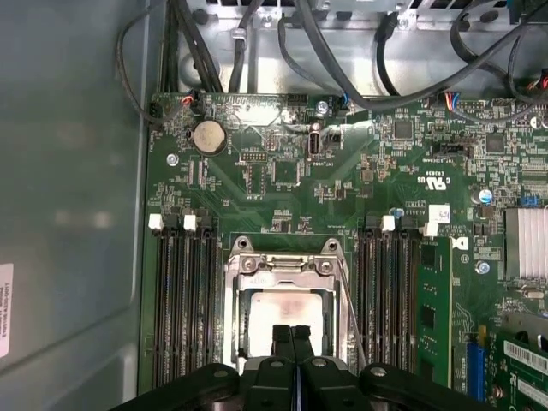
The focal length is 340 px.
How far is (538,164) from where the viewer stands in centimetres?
21.1

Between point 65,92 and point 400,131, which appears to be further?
point 400,131

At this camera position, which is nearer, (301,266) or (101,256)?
(101,256)

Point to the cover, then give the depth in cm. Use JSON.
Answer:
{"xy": [282, 265], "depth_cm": 20.5}

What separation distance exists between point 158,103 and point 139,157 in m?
0.04

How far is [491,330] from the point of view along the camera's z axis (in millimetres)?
190

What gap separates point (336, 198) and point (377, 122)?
5.5 cm

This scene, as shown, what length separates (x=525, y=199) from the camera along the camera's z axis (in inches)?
8.06

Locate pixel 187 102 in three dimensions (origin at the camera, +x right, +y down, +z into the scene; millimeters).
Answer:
(-49, -62, 197)

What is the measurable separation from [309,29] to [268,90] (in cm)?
7.8

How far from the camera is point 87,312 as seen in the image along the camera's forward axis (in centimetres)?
15.7

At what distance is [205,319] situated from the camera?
0.21 m

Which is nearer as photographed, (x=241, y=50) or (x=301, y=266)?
(x=301, y=266)

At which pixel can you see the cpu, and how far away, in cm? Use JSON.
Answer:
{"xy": [288, 309], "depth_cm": 20.1}

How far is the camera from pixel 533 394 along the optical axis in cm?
15.8

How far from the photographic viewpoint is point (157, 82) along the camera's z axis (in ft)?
0.75

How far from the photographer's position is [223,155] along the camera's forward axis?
0.22m

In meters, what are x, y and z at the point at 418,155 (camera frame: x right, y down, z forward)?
(0.092, -0.034, 0.213)

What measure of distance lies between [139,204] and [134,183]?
13 mm
